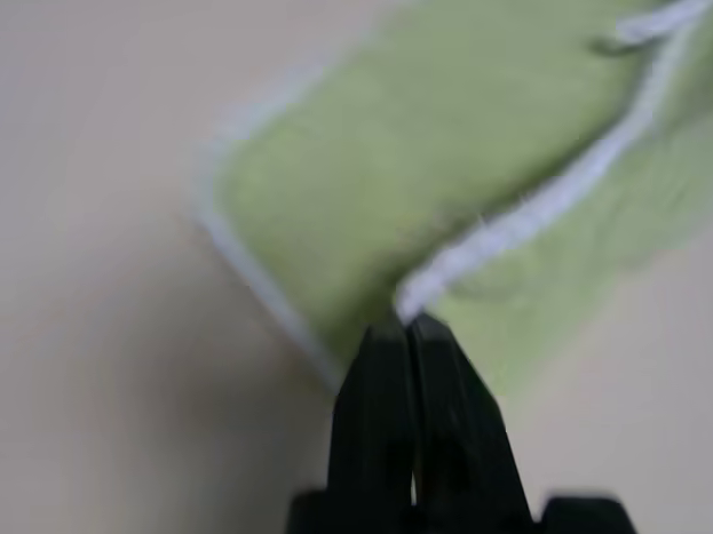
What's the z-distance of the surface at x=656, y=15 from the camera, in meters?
0.237 meters

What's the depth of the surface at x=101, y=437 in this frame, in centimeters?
16.9 centimeters

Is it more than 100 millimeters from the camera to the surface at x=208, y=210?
yep

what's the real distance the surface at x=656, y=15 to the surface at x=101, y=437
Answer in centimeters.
33.0 centimeters

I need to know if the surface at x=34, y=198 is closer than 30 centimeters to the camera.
yep

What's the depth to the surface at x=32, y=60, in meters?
0.221 meters

